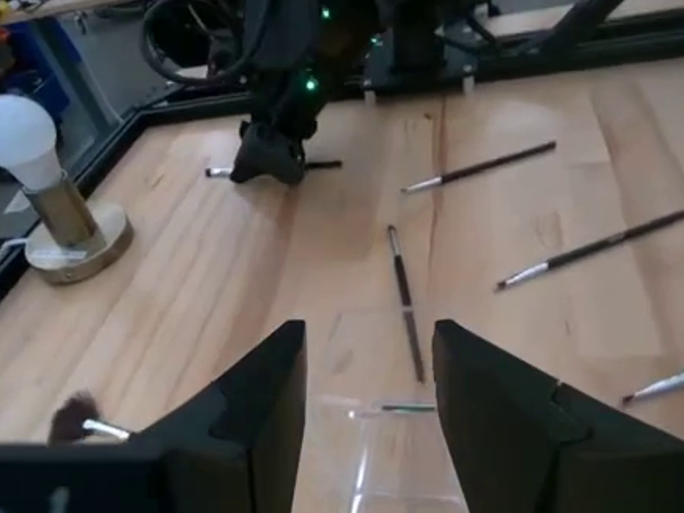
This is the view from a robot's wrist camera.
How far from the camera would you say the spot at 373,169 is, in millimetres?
479 millimetres.
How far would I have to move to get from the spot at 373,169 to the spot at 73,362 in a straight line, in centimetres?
30.2 centimetres.
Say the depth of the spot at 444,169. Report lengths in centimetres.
45.5 centimetres.
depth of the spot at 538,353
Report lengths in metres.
0.301 metres.
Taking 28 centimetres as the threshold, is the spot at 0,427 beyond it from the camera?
Yes.
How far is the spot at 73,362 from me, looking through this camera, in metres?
0.378 metres.
